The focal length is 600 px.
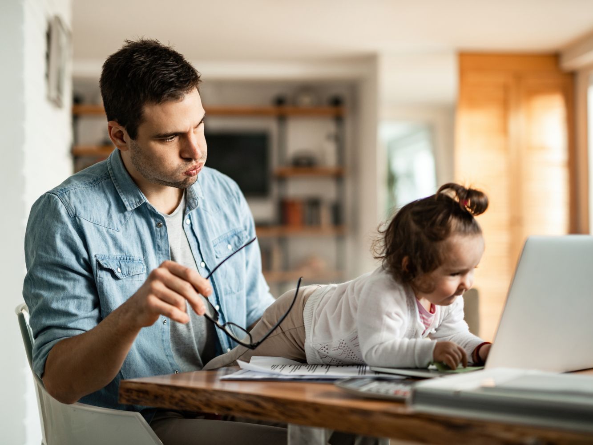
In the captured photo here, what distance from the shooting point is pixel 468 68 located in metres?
5.97

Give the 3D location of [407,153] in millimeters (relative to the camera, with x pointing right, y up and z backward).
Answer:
(1322, 820, -7131)

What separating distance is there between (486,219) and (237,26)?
9.77 feet

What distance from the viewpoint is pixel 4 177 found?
8.23ft

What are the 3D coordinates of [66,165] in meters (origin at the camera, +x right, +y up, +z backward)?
(-1.53, 0.38, -3.97)

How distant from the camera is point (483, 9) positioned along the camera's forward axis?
4.89 m

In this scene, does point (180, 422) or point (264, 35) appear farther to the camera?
point (264, 35)

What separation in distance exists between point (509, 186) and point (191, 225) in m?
5.10

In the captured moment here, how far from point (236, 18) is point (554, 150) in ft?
11.0

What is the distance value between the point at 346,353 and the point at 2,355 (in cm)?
200

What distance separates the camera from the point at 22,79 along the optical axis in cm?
256

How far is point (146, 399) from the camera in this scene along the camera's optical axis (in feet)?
2.79

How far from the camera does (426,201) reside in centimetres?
99

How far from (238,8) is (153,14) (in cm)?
73

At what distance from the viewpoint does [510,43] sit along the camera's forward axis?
5783 mm

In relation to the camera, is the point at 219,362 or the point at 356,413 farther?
the point at 219,362

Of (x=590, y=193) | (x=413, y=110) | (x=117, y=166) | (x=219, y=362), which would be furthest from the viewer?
(x=413, y=110)

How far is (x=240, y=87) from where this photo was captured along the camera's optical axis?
23.2 feet

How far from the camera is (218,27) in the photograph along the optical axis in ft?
17.3

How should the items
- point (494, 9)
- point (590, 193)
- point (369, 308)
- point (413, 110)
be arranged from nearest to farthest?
1. point (369, 308)
2. point (494, 9)
3. point (590, 193)
4. point (413, 110)

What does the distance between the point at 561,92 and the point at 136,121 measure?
572cm

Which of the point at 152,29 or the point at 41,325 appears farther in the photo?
the point at 152,29

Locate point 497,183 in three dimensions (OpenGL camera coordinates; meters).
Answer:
(1.99, 0.39, -5.91)
